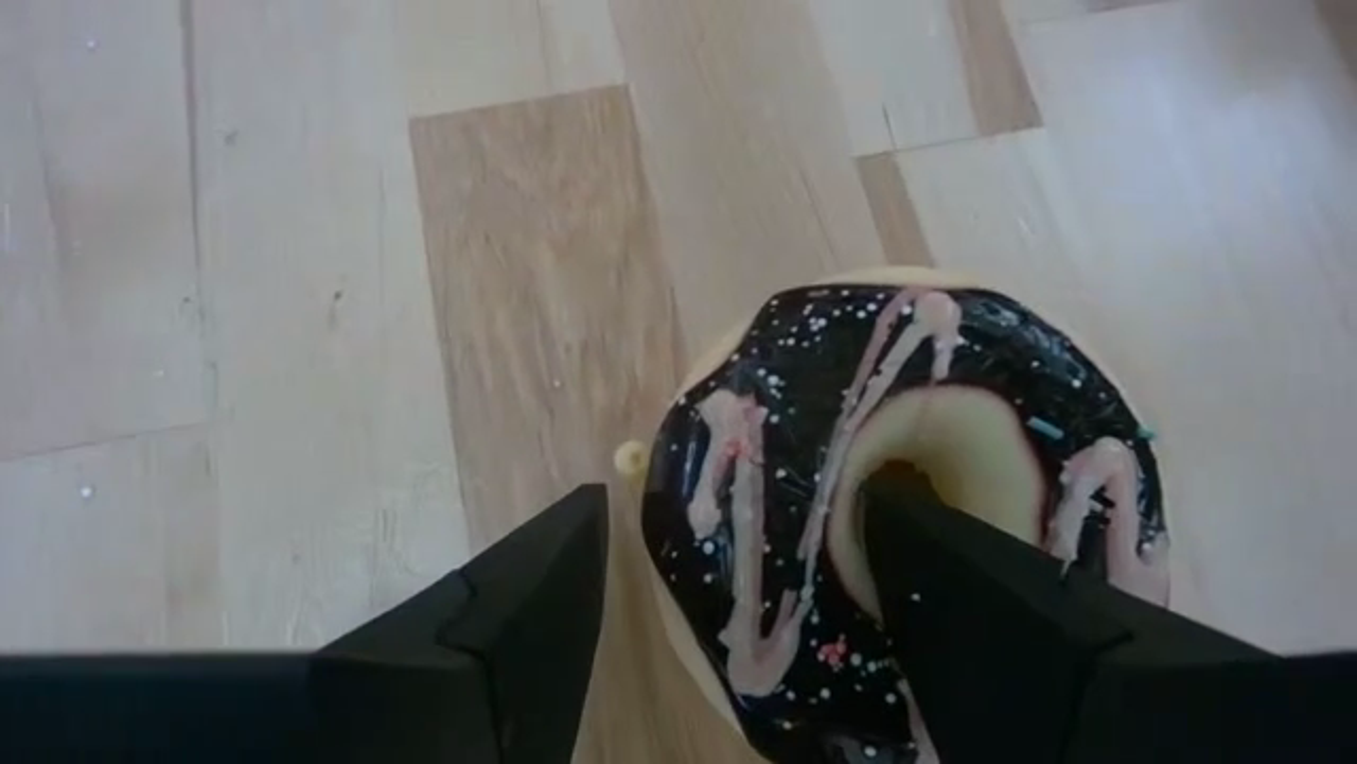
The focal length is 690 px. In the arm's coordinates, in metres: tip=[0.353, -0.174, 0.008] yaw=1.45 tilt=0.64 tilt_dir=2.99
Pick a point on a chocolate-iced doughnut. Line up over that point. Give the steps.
Chocolate-iced doughnut: at (785, 491)
Where the gripper would land: (746, 508)
Error right in the image ≈ 0.004 m
Error up in the image ≈ 0.001 m
Image right, in the arm's axes = (cos(yaw), sin(yaw)) = (cos(1.45), sin(1.45)) = (0.121, 0.993)
Image up, in the arm's axes = (-sin(yaw), cos(yaw)) = (-0.993, 0.121)
Move = error right × image right + error up × image up = 0.004 × (0.121, 0.993) + 0.001 × (-0.993, 0.121) = (-0.001, 0.004) m
New position = tip + move = (0.353, -0.174) + (-0.001, 0.004) = (0.352, -0.170) m
Distance to move = √((-0.001)² + 0.004²) = 0.004 m
Lined up already (within 0.02 m)? 0.004 < 0.02, so yes
